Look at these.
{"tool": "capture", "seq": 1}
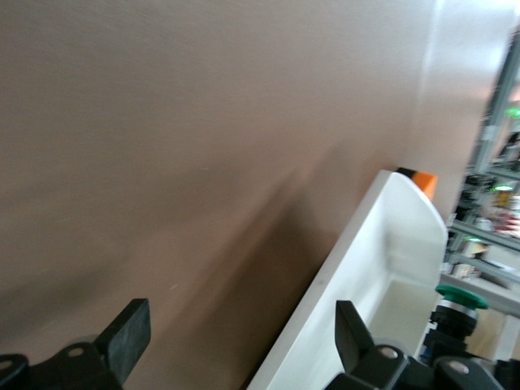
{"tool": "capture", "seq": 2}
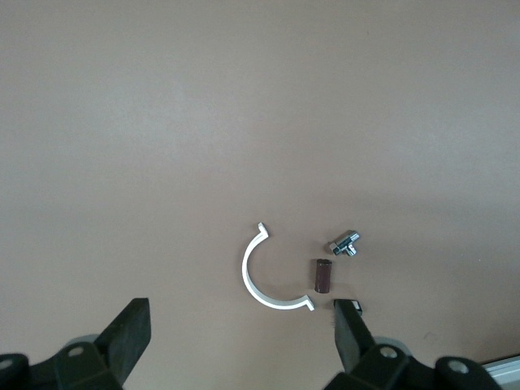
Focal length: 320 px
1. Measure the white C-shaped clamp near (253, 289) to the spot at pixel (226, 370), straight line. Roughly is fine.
198 mm.
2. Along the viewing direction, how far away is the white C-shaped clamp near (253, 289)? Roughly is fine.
624 mm.
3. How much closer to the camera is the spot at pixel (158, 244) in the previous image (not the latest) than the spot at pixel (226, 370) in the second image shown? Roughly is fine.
445 mm.
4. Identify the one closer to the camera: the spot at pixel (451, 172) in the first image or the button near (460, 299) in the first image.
The button near (460, 299) in the first image.
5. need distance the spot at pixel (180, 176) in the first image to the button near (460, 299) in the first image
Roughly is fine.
351 mm.
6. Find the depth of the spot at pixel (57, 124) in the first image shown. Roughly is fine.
151 mm.
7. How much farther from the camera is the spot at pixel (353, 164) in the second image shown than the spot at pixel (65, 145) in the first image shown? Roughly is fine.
441 mm.
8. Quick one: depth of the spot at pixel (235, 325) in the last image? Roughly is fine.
651 mm.
